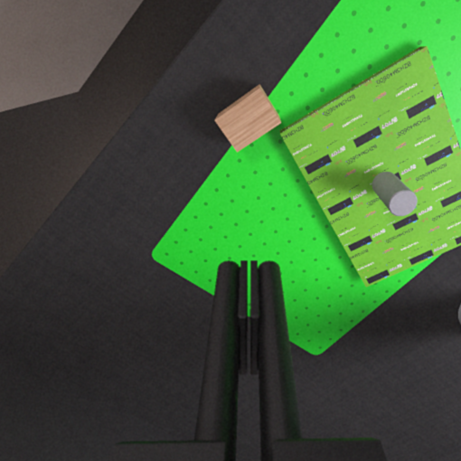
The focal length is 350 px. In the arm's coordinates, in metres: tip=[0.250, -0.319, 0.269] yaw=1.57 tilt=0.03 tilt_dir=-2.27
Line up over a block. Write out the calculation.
Block: pixel (248, 118)
Spot straight below the gripper: (255, 134)
Error right in the image ≈ -0.007 m
Error up in the image ≈ 0.013 m
Image right, in the arm's axes = (cos(yaw), sin(yaw)) = (cos(1.57), sin(1.57)) = (0.001, 1.000)
Image up, in the arm's axes = (-sin(yaw), cos(yaw)) = (-1.000, 0.001)
Move = error right * image right + error up * image up = -0.007 * (0.001, 1.000) + 0.013 * (-1.000, 0.001) = (-0.013, -0.007) m
Target = tip + move = (0.250, -0.319) + (-0.013, -0.007) = (0.237, -0.326) m
Length of the move = sqrt((-0.013)^2 + (-0.007)^2) = 0.015 m
Already lined up (within 0.02 m)? 0.015 < 0.02, so yes
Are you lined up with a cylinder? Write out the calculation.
Cylinder: pixel (394, 193)
Spot straight below the gripper: (255, 134)
Error right in the image ≈ 0.122 m
Error up in the image ≈ -0.042 m
Image right, in the arm's axes = (cos(yaw), sin(yaw)) = (cos(1.57), sin(1.57)) = (0.001, 1.000)
Image up, in the arm's axes = (-sin(yaw), cos(yaw)) = (-1.000, 0.001)
Move = error right * image right + error up * image up = 0.122 * (0.001, 1.000) + (-0.042) * (-1.000, 0.001) = (0.042, 0.122) m
Target = tip + move = (0.250, -0.319) + (0.042, 0.122) = (0.292, -0.197) m
Length of the move = sqrt(0.042^2 + 0.122^2) = 0.129 m
Lined up (within 0.02 m)? 0.129 >= 0.02, so no
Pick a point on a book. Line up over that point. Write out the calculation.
Book: pixel (400, 144)
Spot straight below the gripper: (255, 134)
Error right in the image ≈ 0.140 m
Error up in the image ≈ -0.011 m
Image right, in the arm's axes = (cos(yaw), sin(yaw)) = (cos(1.57), sin(1.57)) = (0.001, 1.000)
Image up, in the arm's axes = (-sin(yaw), cos(yaw)) = (-1.000, 0.001)
Move = error right * image right + error up * image up = 0.140 * (0.001, 1.000) + (-0.011) * (-1.000, 0.001) = (0.011, 0.140) m
Target = tip + move = (0.250, -0.319) + (0.011, 0.140) = (0.261, -0.179) m
Length of the move = sqrt(0.011^2 + 0.140^2) = 0.140 m
Already lined up (within 0.02 m)? 0.140 >= 0.02, so no
